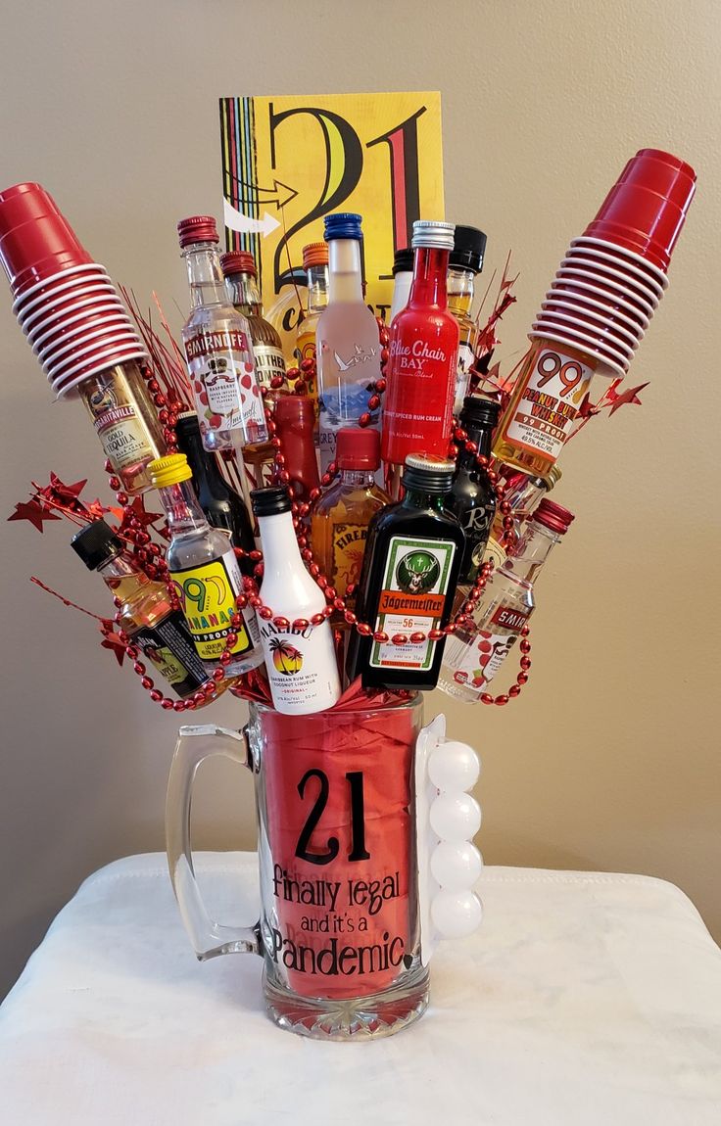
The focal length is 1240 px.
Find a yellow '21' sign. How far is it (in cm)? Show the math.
Location: (329, 178)
Endpoints: (225, 218), (440, 140)
Size in the image = √((440 − 225)² + (218 − 140)²) = 229 px
True size ≈ 12.9 cm
Depth = focal length × true size / size in the image = 1240 × 12.9 / 229 = 69.9 cm
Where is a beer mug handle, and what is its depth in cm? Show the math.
Location: (181, 846)
Endpoints: (193, 727), (207, 959)
Size in the image = √((207 − 193)² + (959 − 727)²) = 232 px
True size ≈ 12.3 cm
Depth = focal length × true size / size in the image = 1240 × 12.3 / 232 = 65.7 cm
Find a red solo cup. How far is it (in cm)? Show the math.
Location: (647, 207)
Endpoints: (625, 247), (673, 157)
Size in the image = √((673 − 625)² + (247 − 157)²) = 102 px
True size ≈ 4.8 cm
Depth = focal length × true size / size in the image = 1240 × 4.8 / 102 = 58.4 cm
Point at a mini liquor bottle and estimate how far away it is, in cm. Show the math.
Location: (421, 357)
Endpoints: (395, 494), (437, 224)
Size in the image = √((437 − 395)² + (494 − 224)²) = 273 px
True size ≈ 12.4 cm
Depth = focal length × true size / size in the image = 1240 × 12.4 / 273 = 56.3 cm
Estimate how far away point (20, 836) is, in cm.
87.0
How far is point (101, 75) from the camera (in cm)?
77.4
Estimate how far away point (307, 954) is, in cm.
62.7
